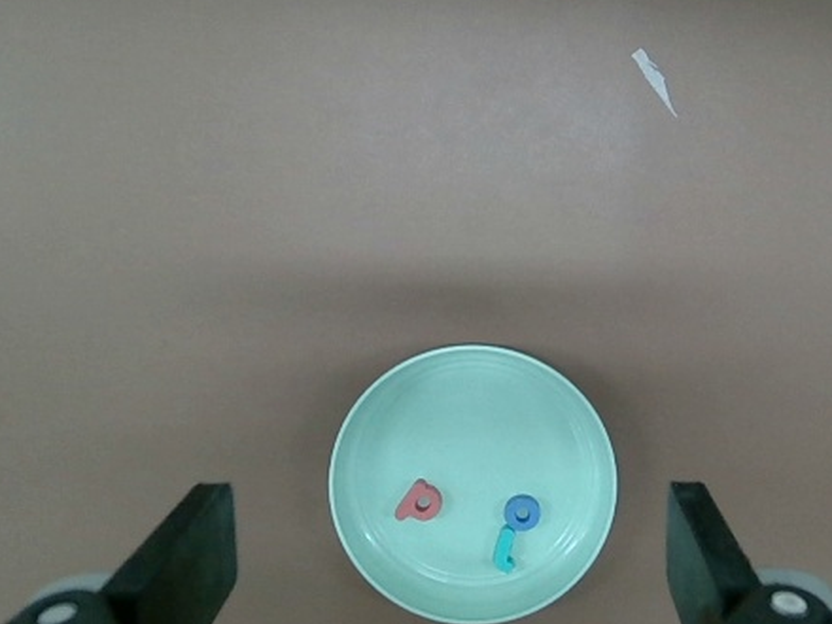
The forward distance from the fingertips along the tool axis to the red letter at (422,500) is 13.6 inches.
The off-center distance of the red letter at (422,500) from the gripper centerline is 1.8 inches left.
